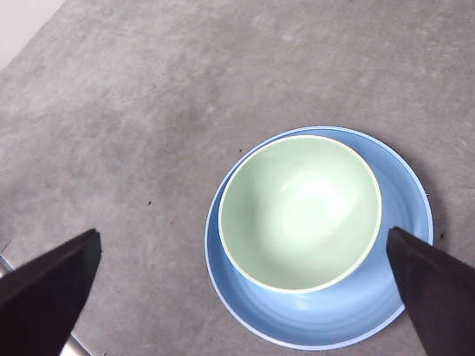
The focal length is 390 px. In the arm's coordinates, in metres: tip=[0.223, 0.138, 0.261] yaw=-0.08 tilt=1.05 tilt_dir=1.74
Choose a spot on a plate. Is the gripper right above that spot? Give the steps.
Plate: at (367, 312)
Where the gripper would land: (368, 355)
Error right in the picture: about 0.006 m
Error up in the picture: about 0.029 m
Picture right, in the arm's axes = (cos(yaw), sin(yaw)) = (cos(-0.08), sin(-0.08)) = (0.997, -0.080)
Picture up, in the arm's axes = (-sin(yaw), cos(yaw)) = (0.080, 0.997)
Move = error right * picture right + error up * picture up = 0.006 * (0.997, -0.080) + 0.029 * (0.080, 0.997) = (0.008, 0.028) m
New position = tip + move = (0.223, 0.138) + (0.008, 0.028) = (0.231, 0.166) m
Length of the move = sqrt(0.008^2 + 0.028^2) = 0.029 m
Lined up (within 0.02 m)? 0.029 >= 0.02, so no
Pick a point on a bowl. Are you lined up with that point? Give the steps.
Bowl: at (299, 212)
Where the gripper would land: (368, 355)
Error right in the picture: about -0.040 m
Error up in the picture: about 0.121 m
Picture right, in the arm's axes = (cos(yaw), sin(yaw)) = (cos(-0.08), sin(-0.08)) = (0.997, -0.080)
Picture up, in the arm's axes = (-sin(yaw), cos(yaw)) = (0.080, 0.997)
Move = error right * picture right + error up * picture up = -0.040 * (0.997, -0.080) + 0.121 * (0.080, 0.997) = (-0.030, 0.124) m
New position = tip + move = (0.223, 0.138) + (-0.030, 0.124) = (0.193, 0.262) m
Length of the move = sqrt((-0.030)^2 + 0.124^2) = 0.128 m
Lined up (within 0.02 m)? 0.128 >= 0.02, so no
